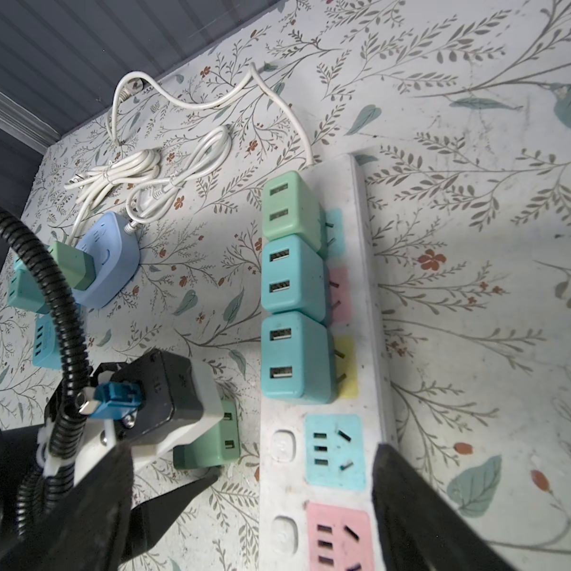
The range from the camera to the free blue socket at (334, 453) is 0.18 metres.
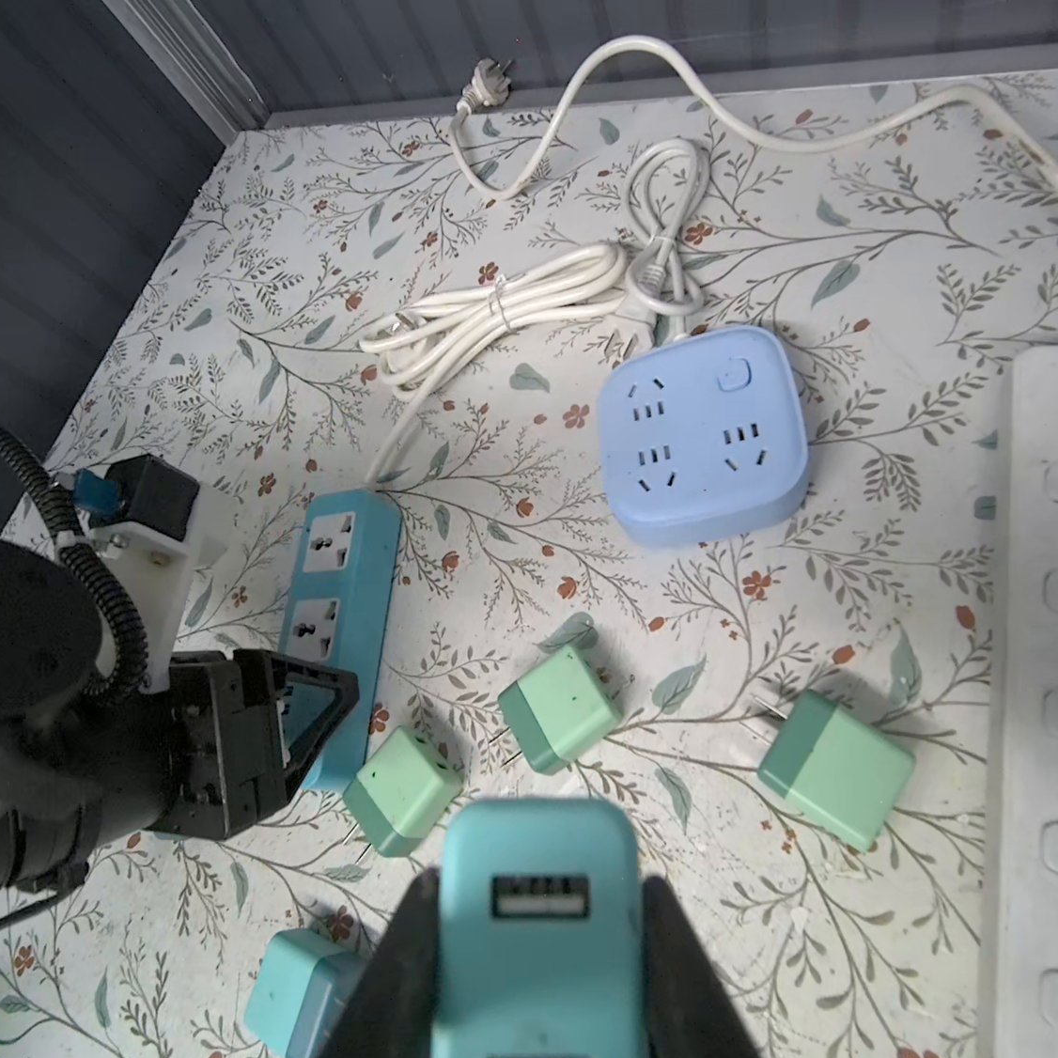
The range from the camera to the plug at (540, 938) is 0.08 metres.
